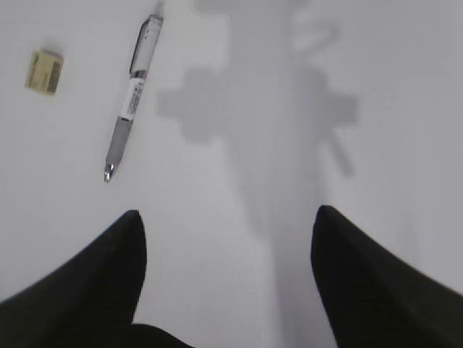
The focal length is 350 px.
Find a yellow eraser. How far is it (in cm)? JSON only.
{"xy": [45, 68], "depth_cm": 28.7}
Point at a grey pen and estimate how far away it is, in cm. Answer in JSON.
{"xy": [150, 30], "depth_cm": 27.9}
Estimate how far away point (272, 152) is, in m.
0.267
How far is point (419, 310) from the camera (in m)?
0.065
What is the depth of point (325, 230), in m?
0.105
